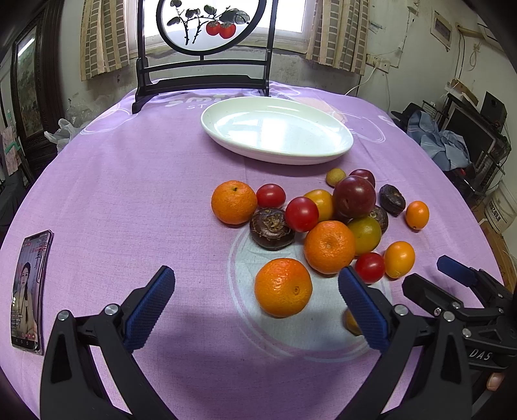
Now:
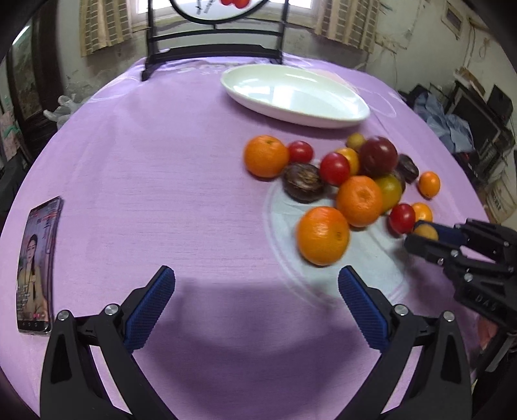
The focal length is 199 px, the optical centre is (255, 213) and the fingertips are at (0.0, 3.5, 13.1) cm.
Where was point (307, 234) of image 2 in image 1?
[261, 289]
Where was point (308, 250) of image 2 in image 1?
[264, 303]
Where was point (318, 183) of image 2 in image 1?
[283, 231]
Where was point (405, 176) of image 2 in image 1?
[390, 210]
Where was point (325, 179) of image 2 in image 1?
[291, 226]
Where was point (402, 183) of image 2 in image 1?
[383, 221]
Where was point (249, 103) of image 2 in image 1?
[225, 144]
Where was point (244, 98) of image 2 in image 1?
[220, 138]
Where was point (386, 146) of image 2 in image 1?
[362, 187]
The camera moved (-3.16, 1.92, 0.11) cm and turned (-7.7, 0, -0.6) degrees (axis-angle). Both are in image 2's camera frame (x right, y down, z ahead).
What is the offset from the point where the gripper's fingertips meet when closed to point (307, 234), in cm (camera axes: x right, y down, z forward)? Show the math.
Match in image 1: (261, 289)
Lens distortion: small
Without the rotation = (261, 289) rotated by (7.7, 0, 0.6) degrees = (260, 260)
Shift in x = 260 - 307 = -47 px
Pixels from centre = 260 - 255 = 5 px
Depth = (focal length * move right - pixels from centre * move ahead) / shift = (199 * (-3.16) - 5 * 0.11) / (-47) = (-628.84 - 0.55) / (-47) = -629.39 / (-47) = 13.4 cm
Right of the camera = (x - centre x) * depth / focal length = (307 - 255) * 13.4 / 199 = 3.5 cm
Down from the camera = (y - centre y) * depth / focal length = (234 - 213) * 13.4 / 199 = 1.4 cm
From the fingertips = (right, down, depth) - fingertips = (3.5, 1.4, 13.4) - (0.0, 3.5, 13.1) = (3.5, -2.1, 0.3) cm
Between the fingers? no
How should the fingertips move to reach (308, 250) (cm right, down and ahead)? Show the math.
Match in image 1: (264, 303)
Lens distortion: small
Without the rotation = (264, 303) rotated by (7.7, 0, 0.6) degrees = (263, 273)
Shift in x = 263 - 308 = -45 px
Pixels from centre = 263 - 255 = 8 px
Depth = (focal length * move right - pixels from centre * move ahead) / shift = (199 * (-3.16) - 8 * 0.11) / (-45) = (-628.84 - 0.88) / (-45) = -629.72 / (-45) = 14.0 cm
Right of the camera: about 3.9 cm
Down from the camera: about 2.7 cm
From the fingertips = (right, down, depth) - fingertips = (3.9, 2.7, 14.0) - (0.0, 3.5, 13.1) = (3.9, -0.8, 0.9) cm
Between the fingers? maybe
